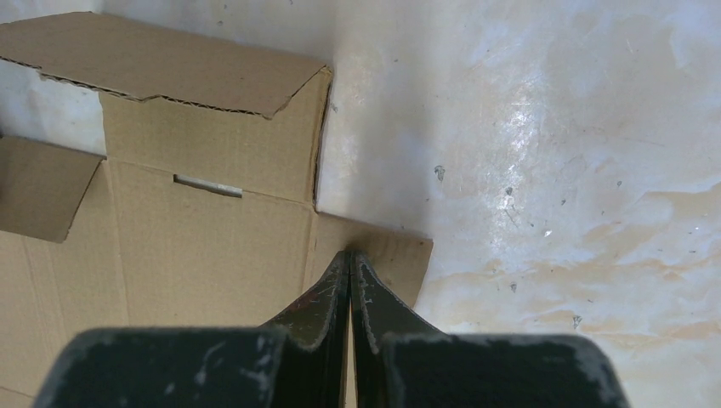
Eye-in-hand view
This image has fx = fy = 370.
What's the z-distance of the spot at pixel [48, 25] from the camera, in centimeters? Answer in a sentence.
The camera is separated from the spot at pixel [48, 25] by 11.3 centimeters.
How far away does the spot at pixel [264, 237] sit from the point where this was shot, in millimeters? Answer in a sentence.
The spot at pixel [264, 237] lies at roughly 154 millimeters from the camera.
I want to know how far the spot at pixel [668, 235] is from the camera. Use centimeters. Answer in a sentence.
The range from the camera to the spot at pixel [668, 235] is 12.9 centimeters.
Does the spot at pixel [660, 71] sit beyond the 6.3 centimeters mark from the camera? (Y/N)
Y
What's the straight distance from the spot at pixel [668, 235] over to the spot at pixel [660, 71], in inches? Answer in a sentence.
The direct distance between the spot at pixel [668, 235] and the spot at pixel [660, 71] works out to 2.3 inches.
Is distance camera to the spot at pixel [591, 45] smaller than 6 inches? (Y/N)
Y
